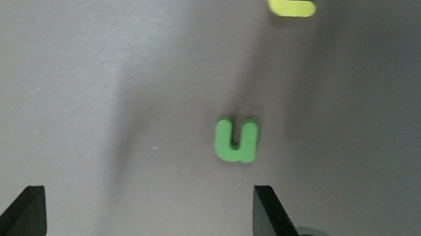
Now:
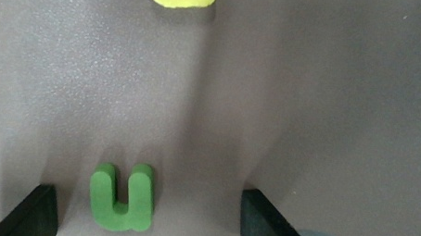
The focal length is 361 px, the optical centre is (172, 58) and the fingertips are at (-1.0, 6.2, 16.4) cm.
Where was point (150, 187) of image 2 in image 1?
[256, 134]
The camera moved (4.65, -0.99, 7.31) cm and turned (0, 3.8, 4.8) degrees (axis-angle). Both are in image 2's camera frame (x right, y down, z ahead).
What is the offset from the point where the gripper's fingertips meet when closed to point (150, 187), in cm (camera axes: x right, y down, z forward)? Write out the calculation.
Match in image 1: (256, 134)
Lens distortion: small
Without the rotation = (256, 134) rotated by (0, -3.8, -4.8) degrees = (237, 127)
Disparity in x = 237 - 150 = 87 px
Pixels from centre = 237 - 172 = 65 px
Depth = (focal length * move right - pixels from centre * move ahead) / disparity = (361 * 4.65 - 65 * 7.31) / 87 = (1678.65 - 475.15) / 87 = 1203.5 / 87 = 13.8 cm
Right of the camera = (x - centre x) * depth / focal length = (150 - 172) * 13.8 / 361 = -0.8 cm
Down from the camera = (y - centre y) * depth / focal length = (187 - 58) * 13.8 / 361 = 4.9 cm
Offset = (right, down, depth) - fingertips = (-0.8, 4.9, 13.8) - (-1.0, 6.2, 16.4) = (0.2, -1.3, -2.6) cm
Between the fingers? maybe
